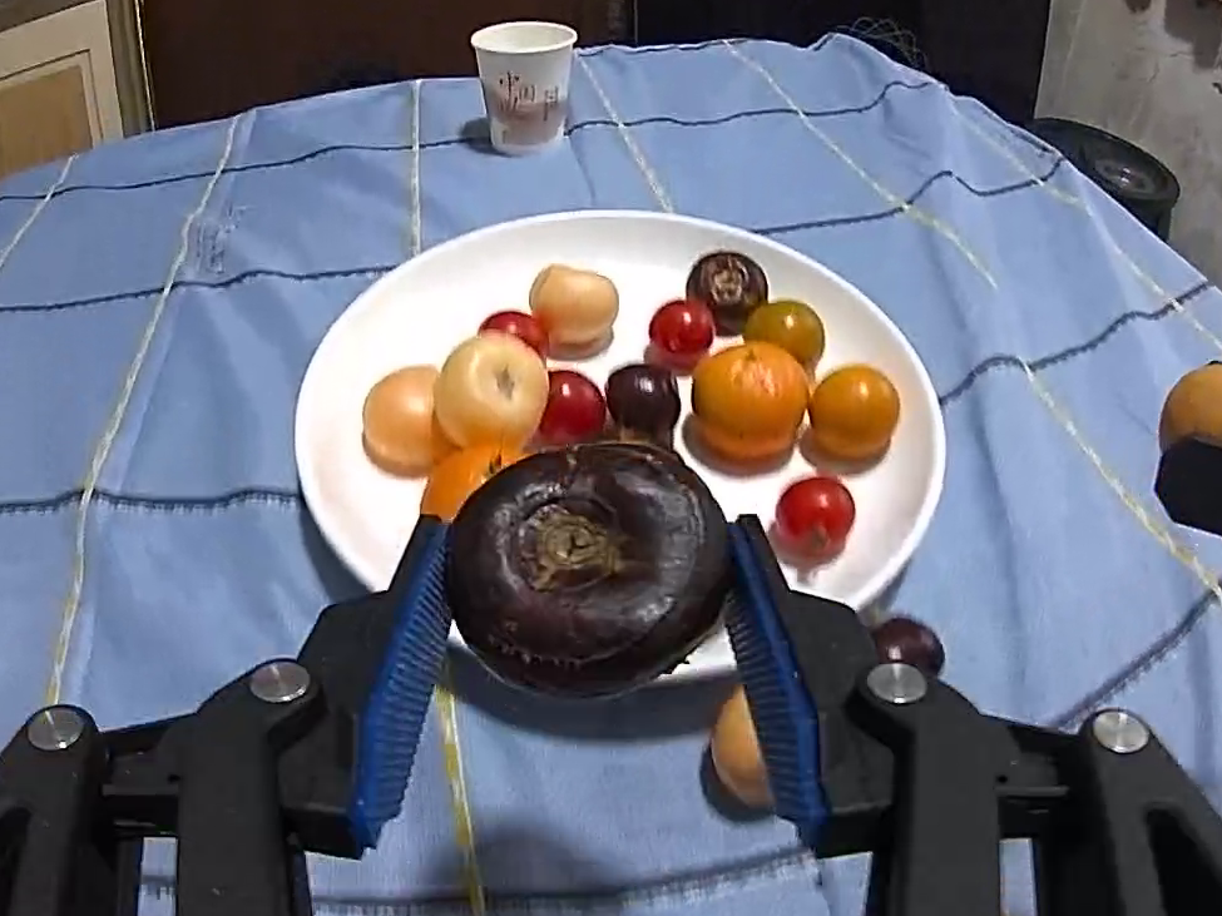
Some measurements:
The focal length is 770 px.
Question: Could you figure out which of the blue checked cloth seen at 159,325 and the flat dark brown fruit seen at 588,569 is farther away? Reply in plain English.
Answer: That would be the blue checked cloth.

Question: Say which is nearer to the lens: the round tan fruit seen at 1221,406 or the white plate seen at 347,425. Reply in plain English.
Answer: The closer one is the round tan fruit.

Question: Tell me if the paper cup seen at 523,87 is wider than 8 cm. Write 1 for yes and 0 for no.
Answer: 0

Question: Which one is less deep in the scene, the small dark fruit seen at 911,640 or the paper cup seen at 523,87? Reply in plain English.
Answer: the small dark fruit

